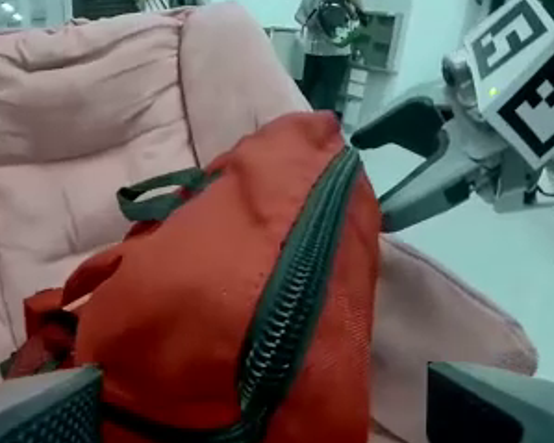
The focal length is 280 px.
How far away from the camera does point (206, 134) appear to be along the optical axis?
0.441 metres

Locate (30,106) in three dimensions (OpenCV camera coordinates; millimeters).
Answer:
(-354, -172, 311)

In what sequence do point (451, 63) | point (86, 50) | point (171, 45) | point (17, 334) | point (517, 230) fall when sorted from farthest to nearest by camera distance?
1. point (517, 230)
2. point (171, 45)
3. point (86, 50)
4. point (17, 334)
5. point (451, 63)

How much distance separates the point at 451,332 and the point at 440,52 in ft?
12.905

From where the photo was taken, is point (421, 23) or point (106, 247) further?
point (421, 23)

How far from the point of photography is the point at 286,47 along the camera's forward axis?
333.4cm

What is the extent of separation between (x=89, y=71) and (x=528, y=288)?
6.341ft

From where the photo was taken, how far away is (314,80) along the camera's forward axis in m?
2.856

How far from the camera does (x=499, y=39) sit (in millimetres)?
144

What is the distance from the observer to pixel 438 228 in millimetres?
1611

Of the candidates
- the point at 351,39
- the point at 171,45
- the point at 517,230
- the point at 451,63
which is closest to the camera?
the point at 451,63

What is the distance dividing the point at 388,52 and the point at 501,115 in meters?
3.198

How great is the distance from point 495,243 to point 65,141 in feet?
6.842

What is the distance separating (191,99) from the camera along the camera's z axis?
446mm

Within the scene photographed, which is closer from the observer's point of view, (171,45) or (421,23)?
(171,45)

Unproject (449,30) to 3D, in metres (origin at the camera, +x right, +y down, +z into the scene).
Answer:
(2.129, -2.390, 2.802)

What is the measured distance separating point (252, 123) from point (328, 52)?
8.903 ft

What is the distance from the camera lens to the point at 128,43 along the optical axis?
0.379m

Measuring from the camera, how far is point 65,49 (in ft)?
1.071

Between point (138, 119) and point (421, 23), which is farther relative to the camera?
point (421, 23)

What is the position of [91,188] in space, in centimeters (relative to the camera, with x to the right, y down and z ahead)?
(-28.8, -5.5, 38.7)

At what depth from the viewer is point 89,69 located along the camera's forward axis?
13.77 inches

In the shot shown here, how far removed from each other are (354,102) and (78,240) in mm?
3016
